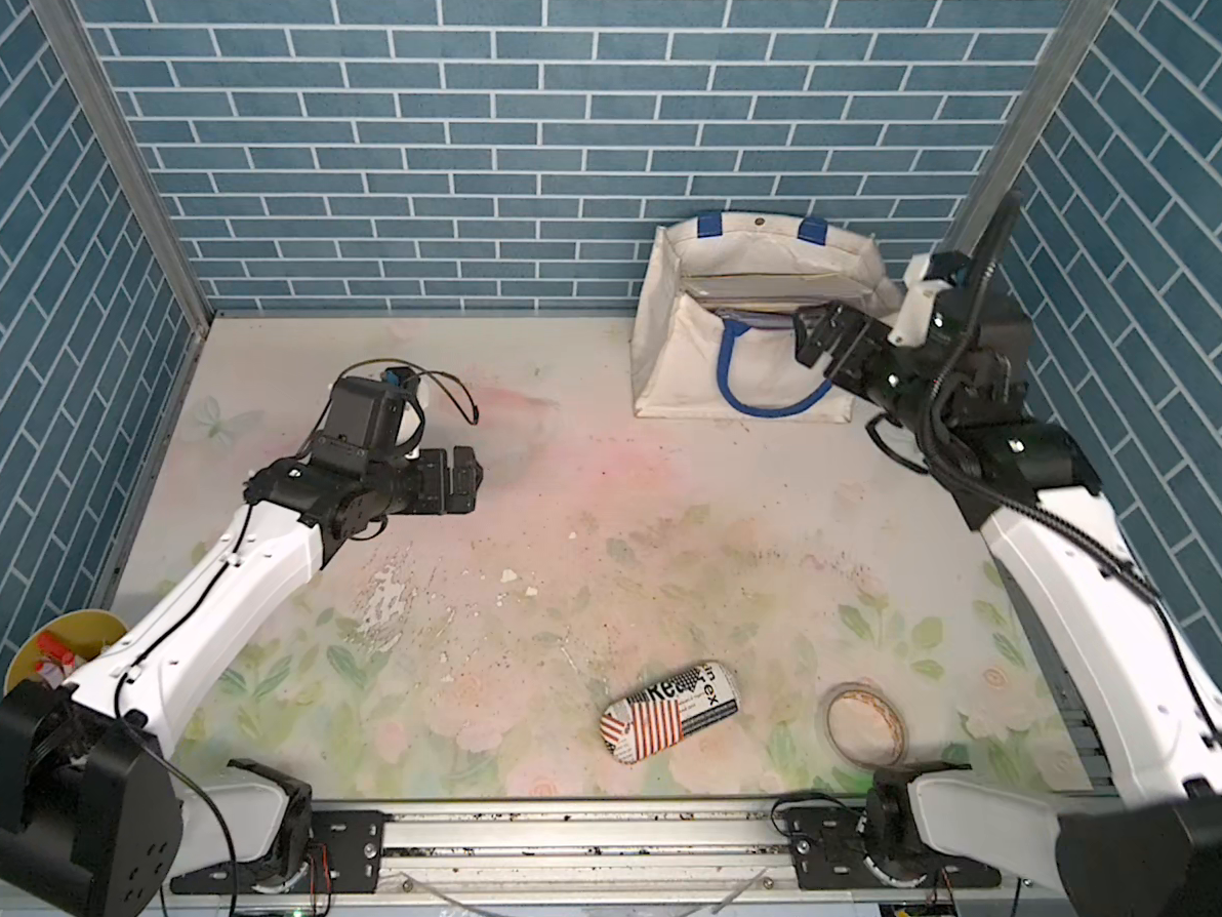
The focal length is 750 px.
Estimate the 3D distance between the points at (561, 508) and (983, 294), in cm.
61.2
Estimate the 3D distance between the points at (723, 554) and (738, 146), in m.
0.550
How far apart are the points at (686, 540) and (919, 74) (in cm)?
66.5
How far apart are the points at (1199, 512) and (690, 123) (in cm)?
70.5
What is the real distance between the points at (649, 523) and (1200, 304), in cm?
62.4
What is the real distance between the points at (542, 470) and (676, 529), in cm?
19.8
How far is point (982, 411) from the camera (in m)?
0.552
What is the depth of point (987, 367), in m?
0.535
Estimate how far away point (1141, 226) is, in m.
0.821
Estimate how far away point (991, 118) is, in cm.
100.6
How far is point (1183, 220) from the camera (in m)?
0.768
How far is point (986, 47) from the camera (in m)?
0.929
